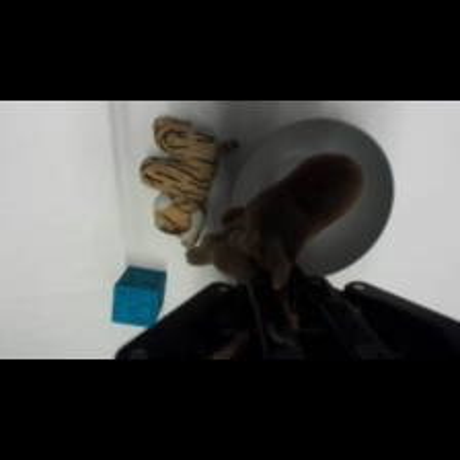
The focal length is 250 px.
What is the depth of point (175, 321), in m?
0.09
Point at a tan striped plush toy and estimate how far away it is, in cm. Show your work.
Position in the image: (183, 179)
Edge pixels: (157, 225), (198, 129)
Size in pixels = sqrt((198 - 157)**2 + (225 - 129)**2) = 104 px
Real size ~ 12.0 cm
Distance from the camera = focal length * real size / size in pixels = 250 * 12.0 / 104 = 28.8 cm
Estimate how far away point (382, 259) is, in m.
0.36
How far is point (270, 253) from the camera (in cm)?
12.9
